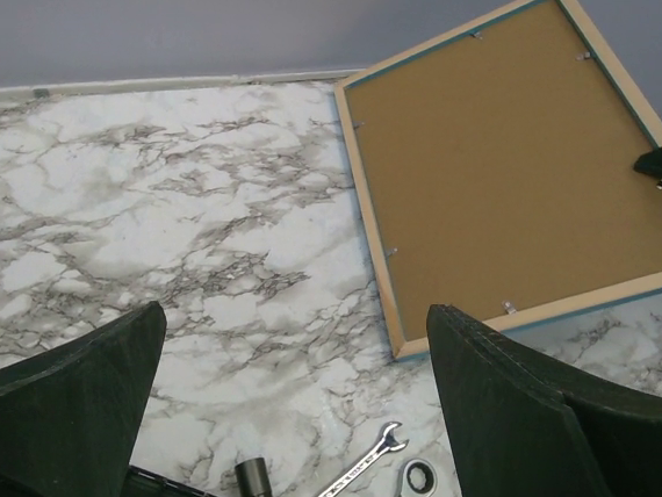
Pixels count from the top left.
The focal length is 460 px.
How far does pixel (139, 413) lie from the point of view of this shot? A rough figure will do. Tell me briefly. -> Estimated at 123mm.
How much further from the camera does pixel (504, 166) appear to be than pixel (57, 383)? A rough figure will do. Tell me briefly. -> Roughly 455mm farther from the camera.
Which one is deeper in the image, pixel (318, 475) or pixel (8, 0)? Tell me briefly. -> Pixel (8, 0) is farther.
